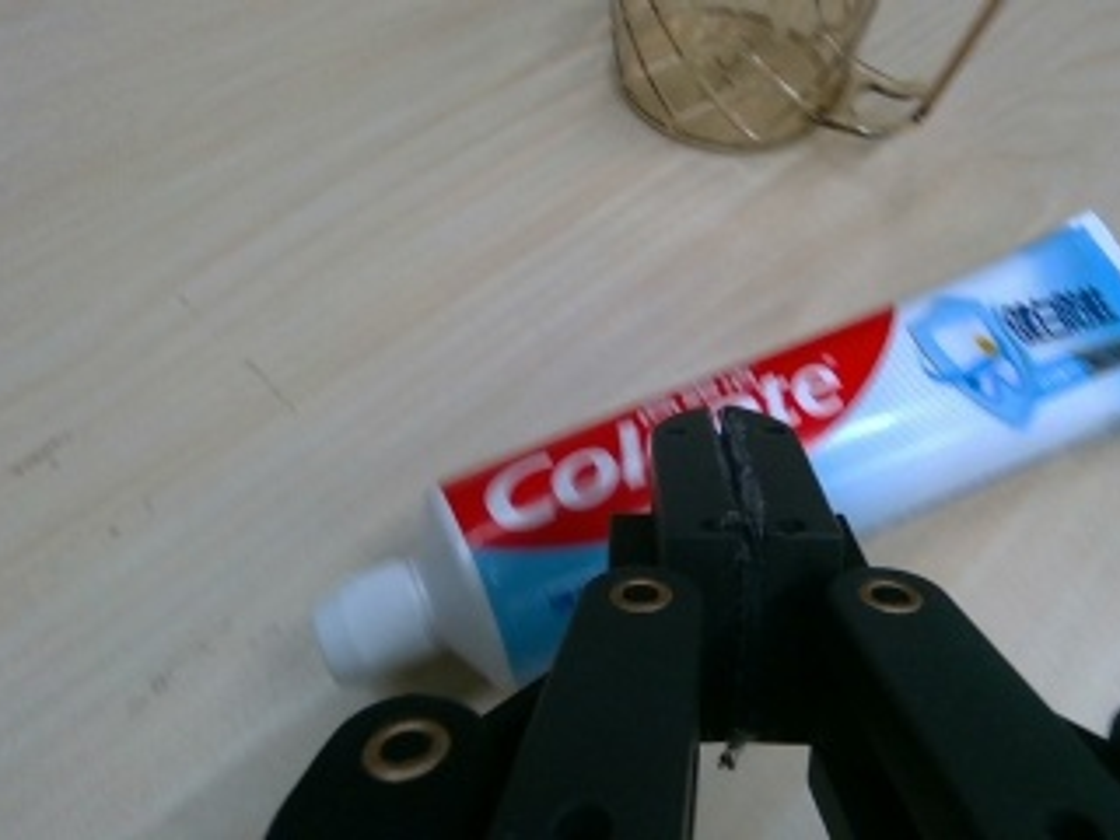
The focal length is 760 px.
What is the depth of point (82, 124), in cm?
20.6
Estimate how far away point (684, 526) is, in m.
0.079
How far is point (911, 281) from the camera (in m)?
0.202
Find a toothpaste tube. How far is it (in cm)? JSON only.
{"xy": [1044, 355], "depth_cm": 16.1}
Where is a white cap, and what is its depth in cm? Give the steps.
Location: (376, 635)
Edges: (321, 639), (428, 603)
Span in pixels = sqrt((428 - 321)**2 + (639 - 603)**2) = 113 px
Physical span ~ 2.0 cm
Depth = focal length * physical span / span in pixels = 760 * 2.0 / 113 = 13.5 cm
